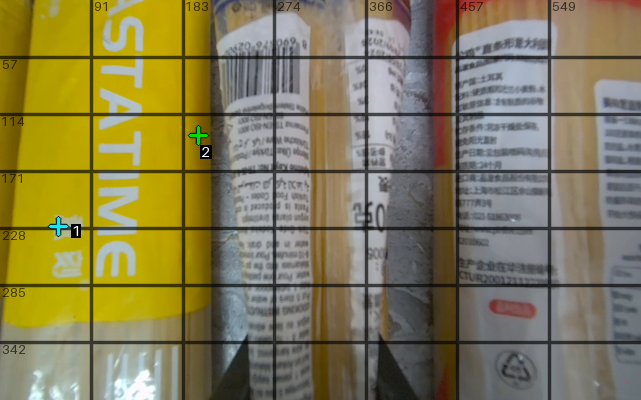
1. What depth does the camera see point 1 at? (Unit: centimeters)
approx. 8.8 centimeters
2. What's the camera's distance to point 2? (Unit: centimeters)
approx. 10.3 centimeters
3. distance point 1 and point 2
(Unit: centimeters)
approx. 6.1 centimeters
